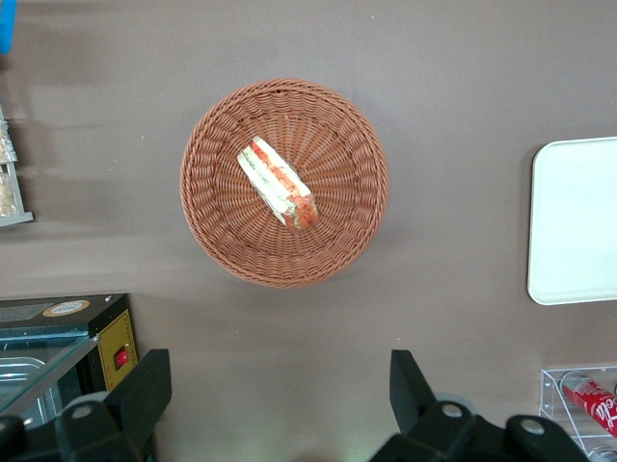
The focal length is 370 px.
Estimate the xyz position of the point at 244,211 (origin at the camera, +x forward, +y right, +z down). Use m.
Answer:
(0.574, -0.102, -0.038)

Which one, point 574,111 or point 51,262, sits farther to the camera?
point 51,262

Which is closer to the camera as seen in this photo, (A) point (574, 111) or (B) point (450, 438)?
(B) point (450, 438)

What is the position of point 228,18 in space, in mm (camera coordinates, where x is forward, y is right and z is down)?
(529, -117, -310)

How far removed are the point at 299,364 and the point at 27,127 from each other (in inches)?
22.33

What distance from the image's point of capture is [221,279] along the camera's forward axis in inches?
24.14

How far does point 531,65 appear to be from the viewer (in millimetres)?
546

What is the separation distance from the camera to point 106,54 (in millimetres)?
538

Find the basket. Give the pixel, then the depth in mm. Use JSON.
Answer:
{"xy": [216, 231], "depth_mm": 561}

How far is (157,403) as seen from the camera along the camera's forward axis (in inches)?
5.35

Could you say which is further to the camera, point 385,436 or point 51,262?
point 385,436

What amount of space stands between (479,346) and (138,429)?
64.0 centimetres

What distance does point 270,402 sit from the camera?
2.176 feet

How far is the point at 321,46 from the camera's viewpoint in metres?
0.538

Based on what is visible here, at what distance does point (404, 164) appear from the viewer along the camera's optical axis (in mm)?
575

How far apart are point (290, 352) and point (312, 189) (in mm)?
285

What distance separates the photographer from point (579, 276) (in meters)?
0.615

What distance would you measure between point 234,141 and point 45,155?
11.54 inches
